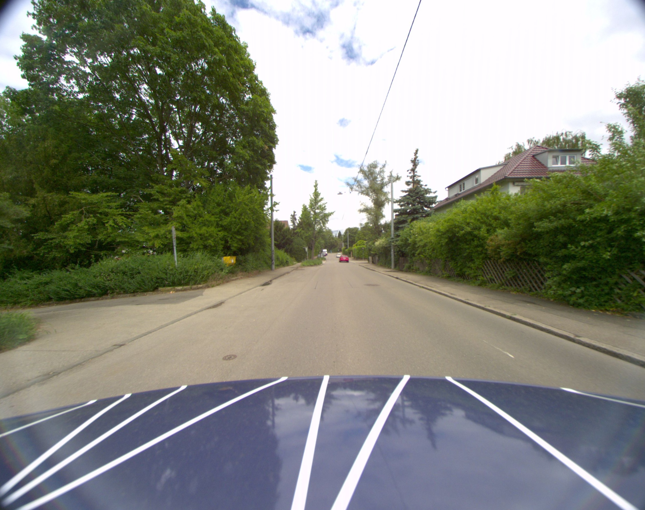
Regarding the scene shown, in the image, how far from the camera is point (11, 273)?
11.0 metres

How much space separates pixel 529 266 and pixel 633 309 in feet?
9.56

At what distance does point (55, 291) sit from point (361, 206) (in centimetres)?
3513

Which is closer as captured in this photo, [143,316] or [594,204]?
[594,204]

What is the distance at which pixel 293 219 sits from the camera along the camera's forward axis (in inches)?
2213

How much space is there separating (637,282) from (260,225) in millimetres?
15678

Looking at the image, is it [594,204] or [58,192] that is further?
[58,192]

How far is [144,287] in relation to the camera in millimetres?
10393

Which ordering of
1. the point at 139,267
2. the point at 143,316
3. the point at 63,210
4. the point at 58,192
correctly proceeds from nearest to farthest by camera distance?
the point at 143,316 < the point at 139,267 < the point at 63,210 < the point at 58,192

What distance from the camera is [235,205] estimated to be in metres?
14.8

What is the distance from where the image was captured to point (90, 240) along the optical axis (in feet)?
39.2

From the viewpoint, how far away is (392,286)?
40.6ft

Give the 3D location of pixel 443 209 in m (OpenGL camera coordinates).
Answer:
(15.41, 5.79, -29.84)

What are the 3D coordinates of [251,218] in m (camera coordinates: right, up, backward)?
(-4.47, 2.29, -15.17)

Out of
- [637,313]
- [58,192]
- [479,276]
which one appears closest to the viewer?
[637,313]

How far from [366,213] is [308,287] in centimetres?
3106

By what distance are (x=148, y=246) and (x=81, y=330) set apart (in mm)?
7474

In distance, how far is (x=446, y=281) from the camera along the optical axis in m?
12.7

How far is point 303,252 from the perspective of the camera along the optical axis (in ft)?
178

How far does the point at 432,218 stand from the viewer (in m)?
18.6

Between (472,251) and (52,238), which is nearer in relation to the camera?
(472,251)

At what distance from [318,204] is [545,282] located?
29034mm

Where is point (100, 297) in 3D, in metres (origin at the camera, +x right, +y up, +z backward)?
(-9.54, -1.81, -10.41)
